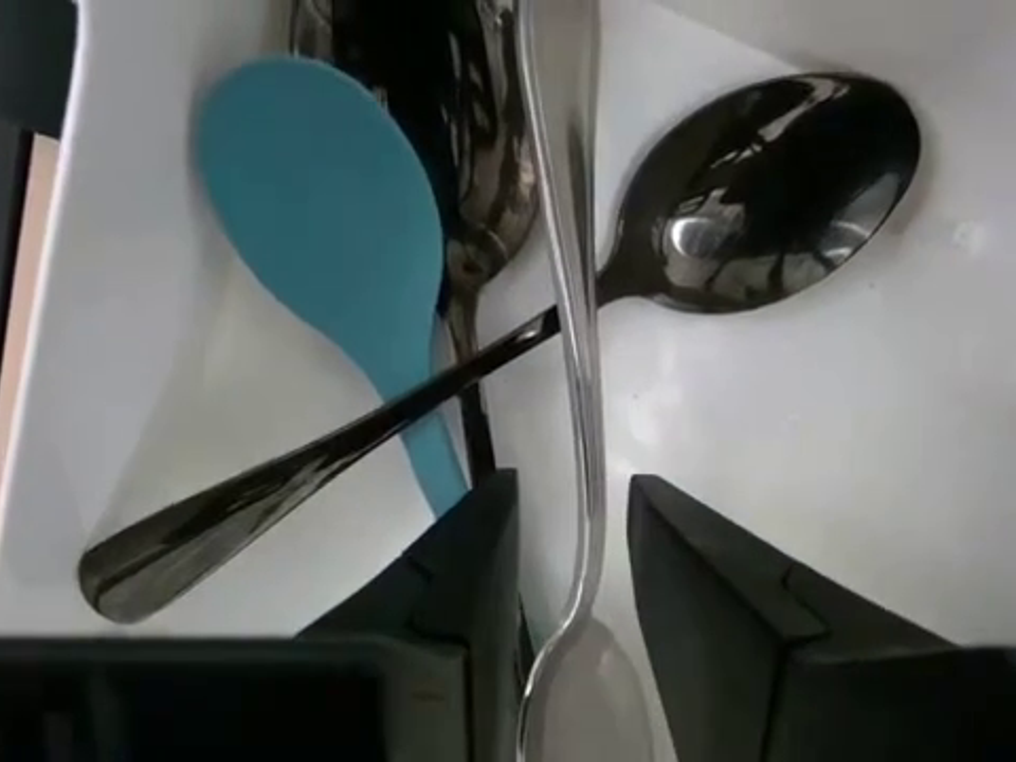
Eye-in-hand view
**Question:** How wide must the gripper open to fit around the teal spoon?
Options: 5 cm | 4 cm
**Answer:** 4 cm

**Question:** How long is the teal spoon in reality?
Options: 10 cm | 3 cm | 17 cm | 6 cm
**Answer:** 6 cm

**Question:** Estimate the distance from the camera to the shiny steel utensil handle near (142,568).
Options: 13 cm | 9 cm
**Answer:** 13 cm

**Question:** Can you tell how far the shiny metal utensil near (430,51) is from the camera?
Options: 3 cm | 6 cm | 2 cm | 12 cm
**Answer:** 12 cm

